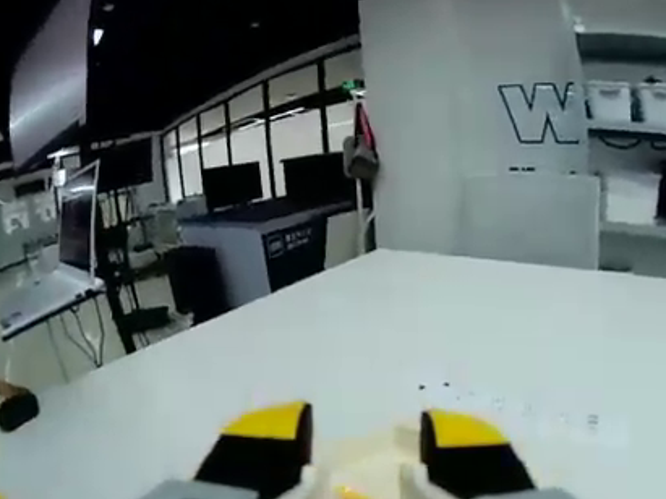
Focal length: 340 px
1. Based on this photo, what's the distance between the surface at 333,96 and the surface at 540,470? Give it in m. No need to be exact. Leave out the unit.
3.9
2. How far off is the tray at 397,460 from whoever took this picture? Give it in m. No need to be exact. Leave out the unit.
0.3
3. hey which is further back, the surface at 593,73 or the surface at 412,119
surface at 412,119
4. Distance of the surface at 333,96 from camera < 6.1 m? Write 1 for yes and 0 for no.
1
